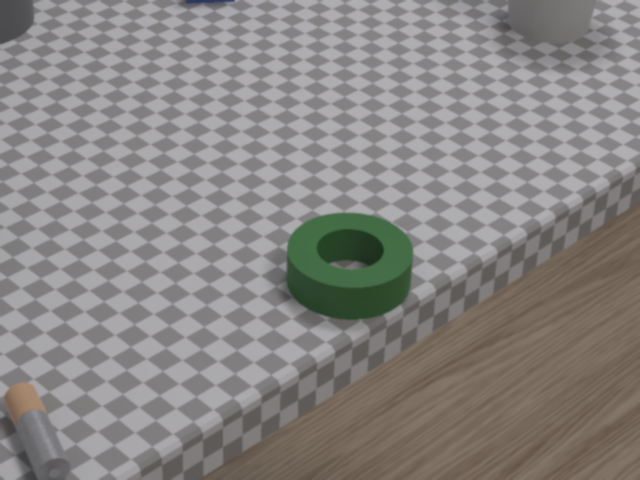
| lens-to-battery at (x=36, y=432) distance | 65.9 centimeters |
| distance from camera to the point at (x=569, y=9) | 94.9 centimeters |
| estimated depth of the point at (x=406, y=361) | 201.7 centimeters |
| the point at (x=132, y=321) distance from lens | 74.1 centimeters |
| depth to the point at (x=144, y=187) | 82.9 centimeters |
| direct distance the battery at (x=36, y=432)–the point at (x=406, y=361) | 137.8 centimeters |
